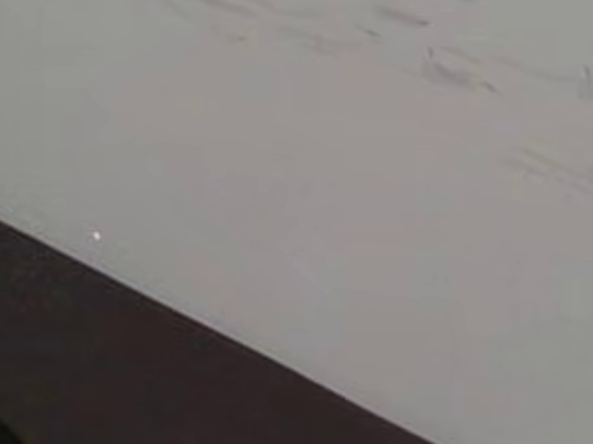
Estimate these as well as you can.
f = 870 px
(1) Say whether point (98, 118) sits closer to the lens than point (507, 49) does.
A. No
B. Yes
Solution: A. No
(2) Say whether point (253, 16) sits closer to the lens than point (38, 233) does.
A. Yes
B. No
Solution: A. Yes
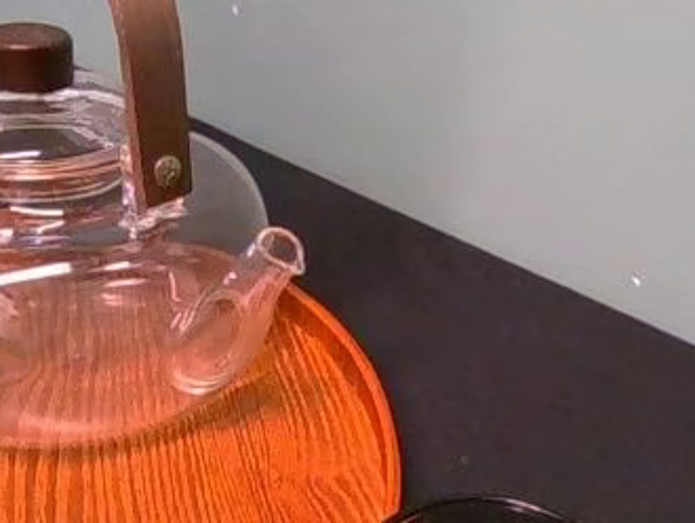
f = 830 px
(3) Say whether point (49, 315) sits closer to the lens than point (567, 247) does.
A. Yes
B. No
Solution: A. Yes
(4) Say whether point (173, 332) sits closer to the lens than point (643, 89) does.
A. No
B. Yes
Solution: B. Yes
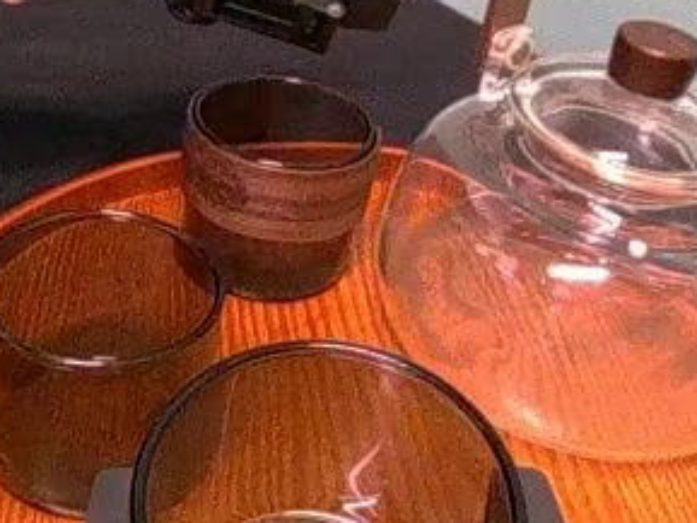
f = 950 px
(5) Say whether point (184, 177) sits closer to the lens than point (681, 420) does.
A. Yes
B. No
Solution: B. No
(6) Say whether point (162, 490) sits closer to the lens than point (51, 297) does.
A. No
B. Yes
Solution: B. Yes
